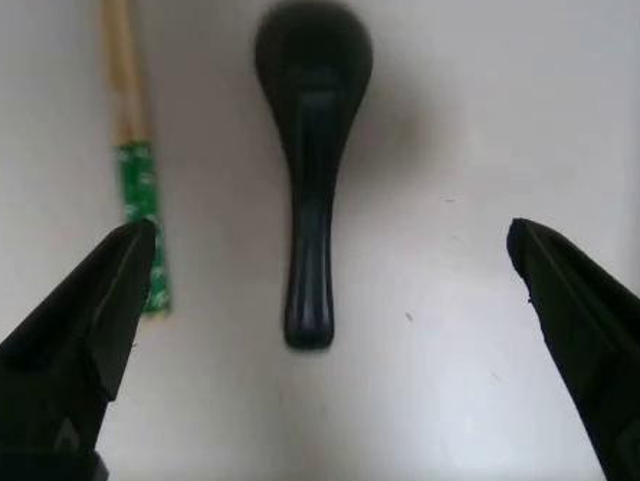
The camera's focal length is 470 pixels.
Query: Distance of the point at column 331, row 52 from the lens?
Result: 17.1 centimetres
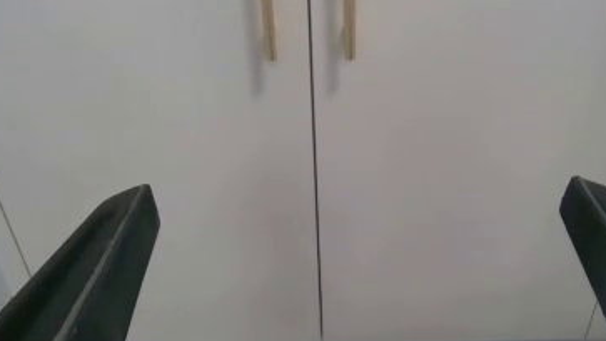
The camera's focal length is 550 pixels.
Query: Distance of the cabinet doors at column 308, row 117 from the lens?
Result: 59.7 centimetres
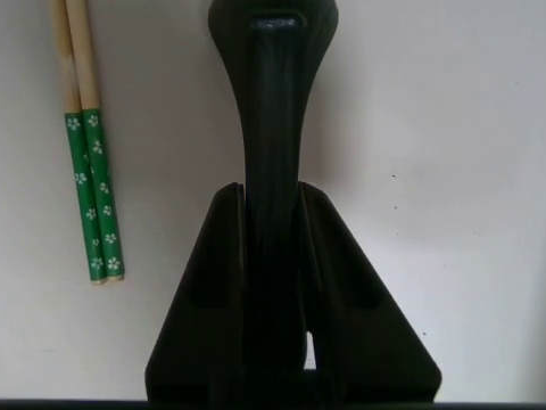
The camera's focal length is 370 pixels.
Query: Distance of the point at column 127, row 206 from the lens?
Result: 15.9 centimetres
